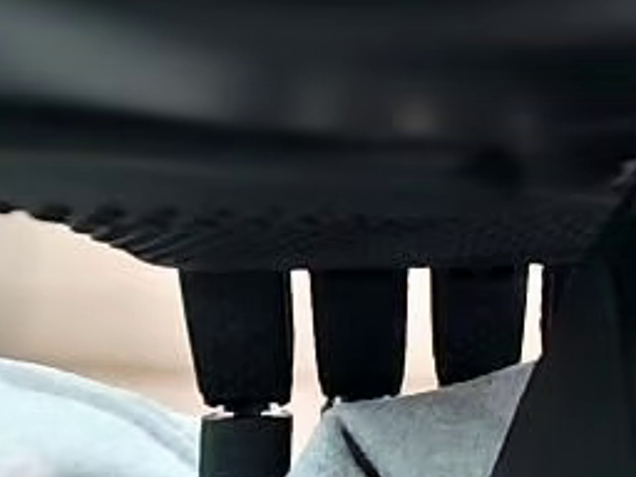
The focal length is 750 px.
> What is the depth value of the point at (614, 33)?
5.7cm
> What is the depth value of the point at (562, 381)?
7.9cm
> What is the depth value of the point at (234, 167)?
7.1cm
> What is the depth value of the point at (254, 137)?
6.7cm
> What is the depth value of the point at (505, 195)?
8.2cm
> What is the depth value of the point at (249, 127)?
6.5cm
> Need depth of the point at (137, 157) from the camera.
7.2cm
